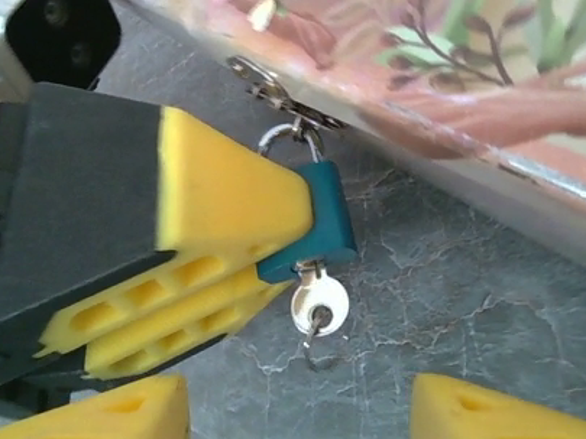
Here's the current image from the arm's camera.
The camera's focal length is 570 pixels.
### I need to know which is nearer the camera, the spot at pixel (x=239, y=353) or the spot at pixel (x=226, y=230).
The spot at pixel (x=226, y=230).

### Tell me the distance from the viewpoint to the teal padlock near (x=329, y=225). I need it in inches.
5.3 inches.

### how far between the key near (x=320, y=309) and the teal padlock near (x=329, y=225)
I need it in inches.
0.8 inches.

### depth of the key near (x=320, y=309)
I need it in inches.
5.5 inches.

### Give an estimate of the distance between the spot at pixel (x=203, y=311) and the spot at pixel (x=239, y=353). I need it in inches.
3.2 inches.

### Camera distance of the spot at pixel (x=204, y=3)? I need it in inches.
5.7 inches.

### Need to know if the spot at pixel (x=203, y=311) is further from the camera than the spot at pixel (x=103, y=292). Reply YES or NO.
YES.

### Report the depth value at the spot at pixel (x=224, y=263). I need it in inches.
4.9 inches.

